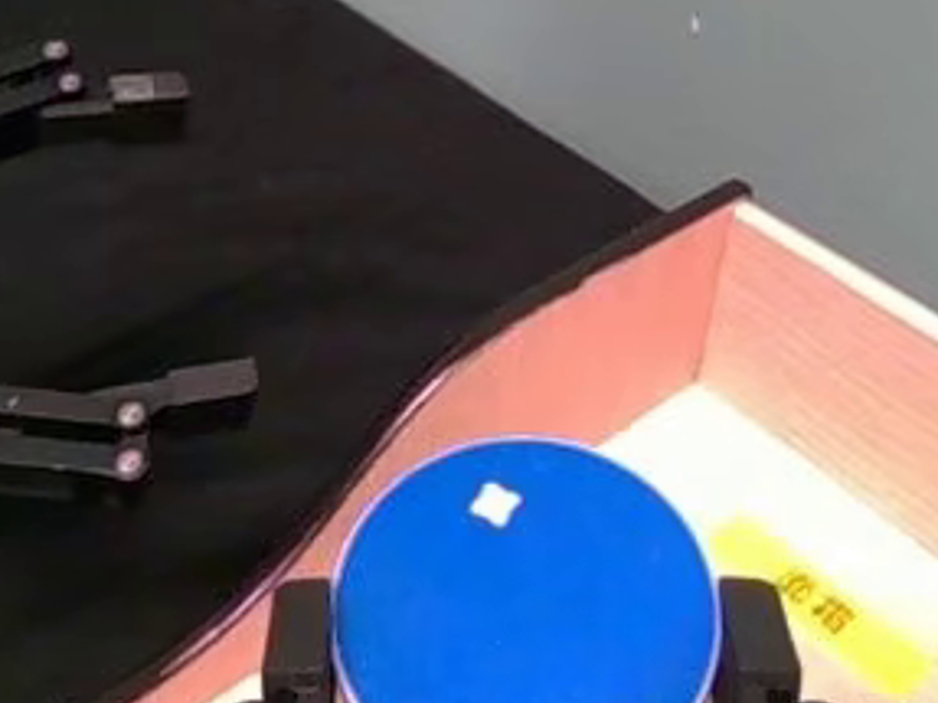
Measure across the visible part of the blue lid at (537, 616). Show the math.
Real size ≈ 4.5 cm
Edges: (335, 616), (717, 616)
Size in pixels = 717 − 335 = 382 px
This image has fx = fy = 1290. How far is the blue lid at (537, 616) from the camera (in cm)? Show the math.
Depth = focal length × real size / size in pixels = 1290 × 4.5 / 382 = 15.2 cm
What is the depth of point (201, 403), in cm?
26.1
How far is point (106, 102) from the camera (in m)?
0.299
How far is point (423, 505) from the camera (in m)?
0.159
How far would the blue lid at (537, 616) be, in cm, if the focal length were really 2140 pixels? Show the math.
Depth = focal length × real size / size in pixels = 2140 × 4.5 / 382 = 25.2 cm
